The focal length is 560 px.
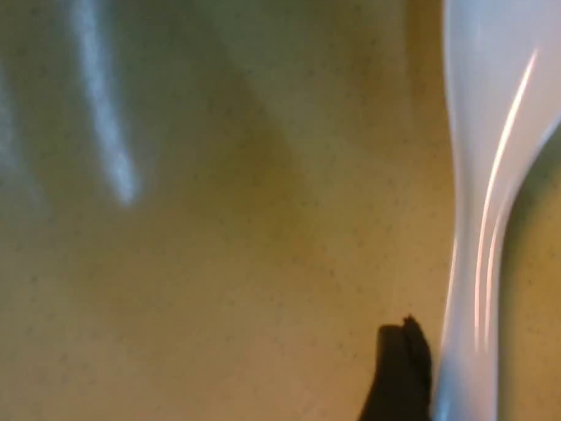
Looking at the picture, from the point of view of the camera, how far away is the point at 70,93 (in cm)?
13.1

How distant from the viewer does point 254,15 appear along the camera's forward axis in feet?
0.416

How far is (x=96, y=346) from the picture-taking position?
0.482 feet

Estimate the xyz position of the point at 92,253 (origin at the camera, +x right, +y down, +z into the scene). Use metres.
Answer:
(-0.046, 0.011, 0.143)

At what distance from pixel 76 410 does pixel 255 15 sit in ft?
0.354

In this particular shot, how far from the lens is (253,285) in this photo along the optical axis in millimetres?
147

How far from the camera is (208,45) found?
0.130 metres

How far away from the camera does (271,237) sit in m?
0.144

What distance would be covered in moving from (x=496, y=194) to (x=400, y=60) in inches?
1.57

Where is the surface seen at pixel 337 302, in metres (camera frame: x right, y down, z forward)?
(0.015, 0.025, 0.148)

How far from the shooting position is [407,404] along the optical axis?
8.3cm

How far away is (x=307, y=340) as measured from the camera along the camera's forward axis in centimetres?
15.1

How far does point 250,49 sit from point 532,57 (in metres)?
0.064

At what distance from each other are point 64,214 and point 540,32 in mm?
118

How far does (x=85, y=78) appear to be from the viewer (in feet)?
0.427

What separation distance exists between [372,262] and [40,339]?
85 mm

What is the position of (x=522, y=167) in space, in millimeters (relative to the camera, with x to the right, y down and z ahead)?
(58, -10, 130)

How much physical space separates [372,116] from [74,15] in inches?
2.71
